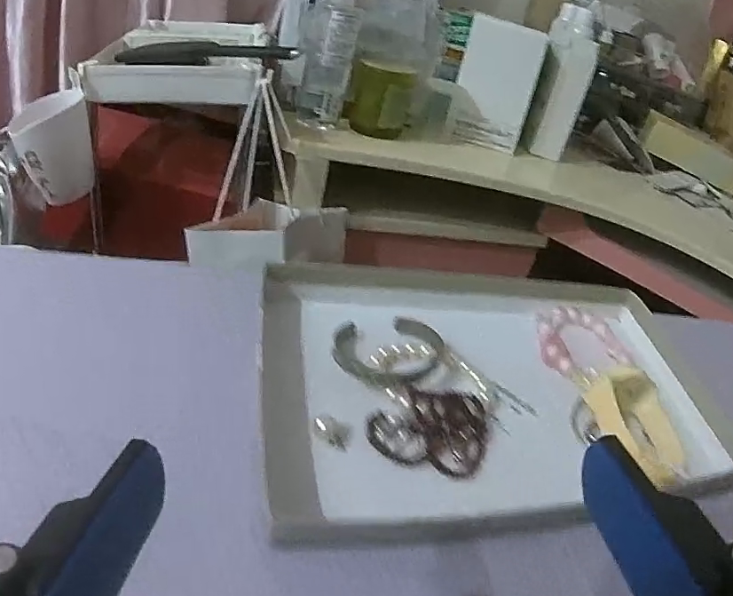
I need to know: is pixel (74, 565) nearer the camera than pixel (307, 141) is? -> yes
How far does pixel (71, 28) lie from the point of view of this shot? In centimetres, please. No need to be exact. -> 75
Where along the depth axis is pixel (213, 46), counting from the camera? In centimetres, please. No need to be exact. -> 60
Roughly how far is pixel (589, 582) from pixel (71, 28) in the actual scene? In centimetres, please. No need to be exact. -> 101
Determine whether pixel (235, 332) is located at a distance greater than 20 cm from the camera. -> yes
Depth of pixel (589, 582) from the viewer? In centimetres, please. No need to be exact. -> 23
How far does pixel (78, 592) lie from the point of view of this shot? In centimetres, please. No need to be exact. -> 7
